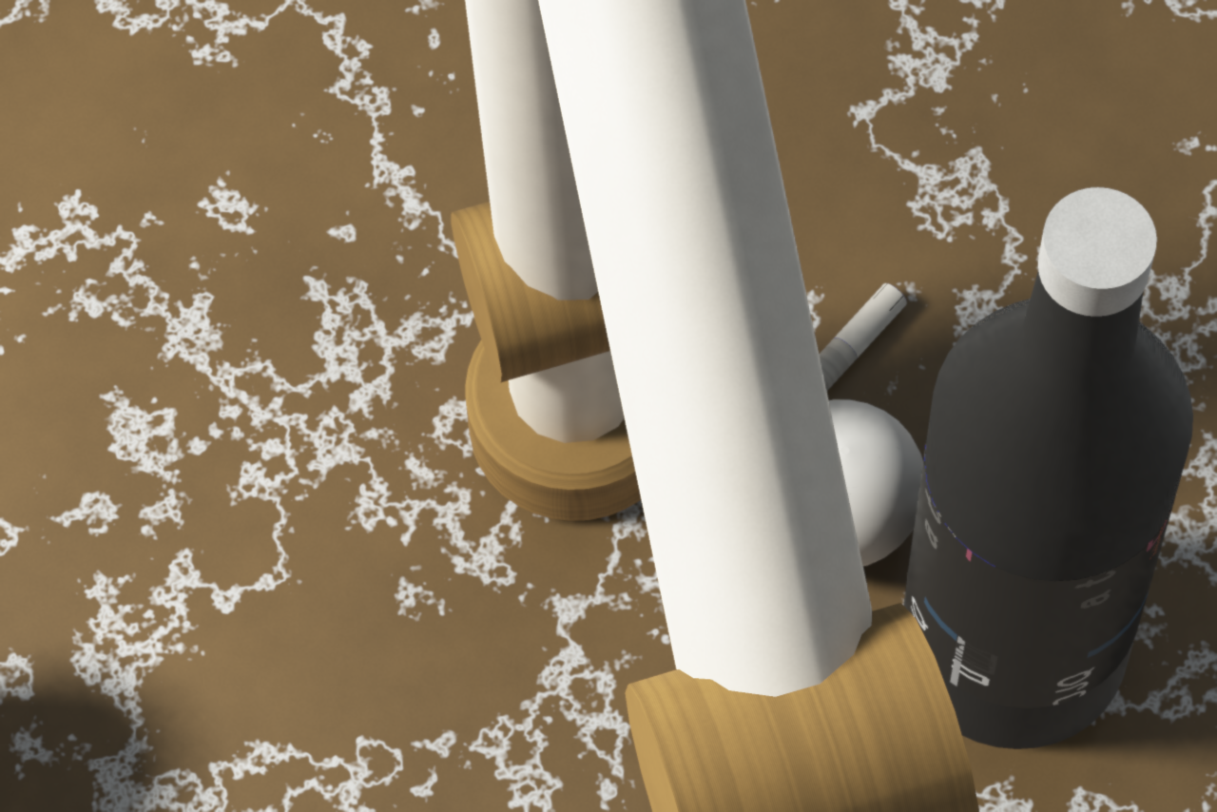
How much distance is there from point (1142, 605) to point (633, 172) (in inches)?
19.10

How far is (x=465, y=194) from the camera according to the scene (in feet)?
4.699

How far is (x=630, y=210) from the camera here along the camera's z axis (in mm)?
839

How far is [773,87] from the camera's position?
144.8cm

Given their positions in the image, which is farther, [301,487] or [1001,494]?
[301,487]

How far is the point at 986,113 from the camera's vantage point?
1.442 m

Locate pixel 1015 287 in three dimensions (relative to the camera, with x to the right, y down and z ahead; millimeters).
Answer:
(141, -41, 1414)

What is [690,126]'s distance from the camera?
2.744 ft

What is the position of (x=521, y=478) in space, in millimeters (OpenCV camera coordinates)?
(-29, 24, 1355)

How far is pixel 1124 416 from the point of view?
115.0 centimetres

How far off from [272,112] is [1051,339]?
415 millimetres

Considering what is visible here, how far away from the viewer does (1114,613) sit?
4.107 feet

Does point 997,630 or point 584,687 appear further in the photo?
point 584,687

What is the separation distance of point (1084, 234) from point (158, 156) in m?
0.456

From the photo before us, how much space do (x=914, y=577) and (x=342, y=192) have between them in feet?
0.886

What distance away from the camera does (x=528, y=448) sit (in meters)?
1.354

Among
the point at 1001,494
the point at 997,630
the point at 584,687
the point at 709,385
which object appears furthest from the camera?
the point at 584,687

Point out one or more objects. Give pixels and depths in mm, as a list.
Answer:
- battery (860, 332): 1397 mm
